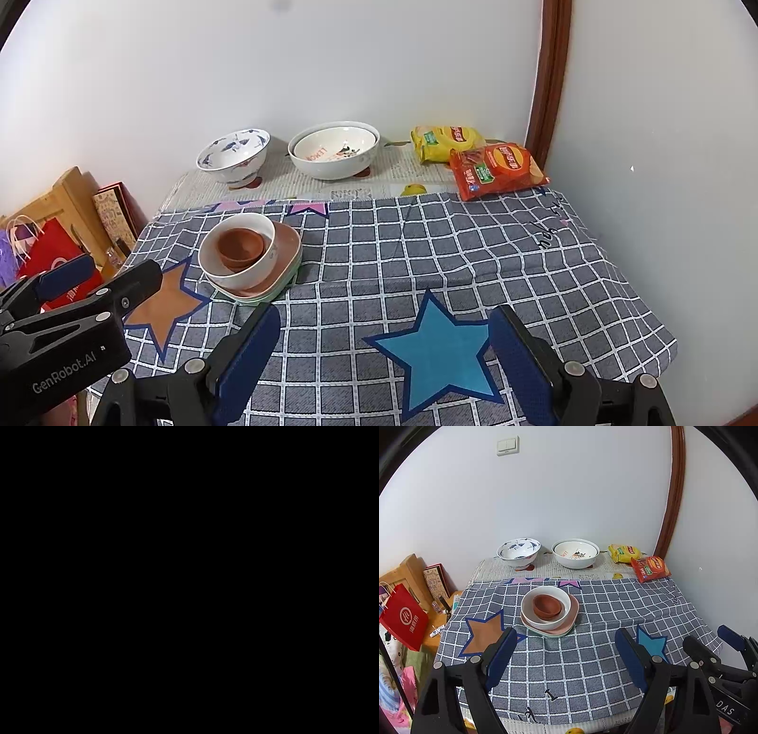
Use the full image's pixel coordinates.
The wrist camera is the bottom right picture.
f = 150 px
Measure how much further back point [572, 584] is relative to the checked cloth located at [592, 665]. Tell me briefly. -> 8 inches behind.
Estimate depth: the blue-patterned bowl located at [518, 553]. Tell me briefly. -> Approximately 24 inches.
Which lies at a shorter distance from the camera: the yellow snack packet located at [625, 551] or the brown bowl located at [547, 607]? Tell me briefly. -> I'd say the brown bowl.
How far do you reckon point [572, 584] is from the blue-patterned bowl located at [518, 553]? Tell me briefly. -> My estimate is 12 inches.
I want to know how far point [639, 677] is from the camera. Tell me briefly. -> Point [639, 677] sits about 3 inches away.
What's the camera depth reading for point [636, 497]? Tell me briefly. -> 21 inches from the camera.
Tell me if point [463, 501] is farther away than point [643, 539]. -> no
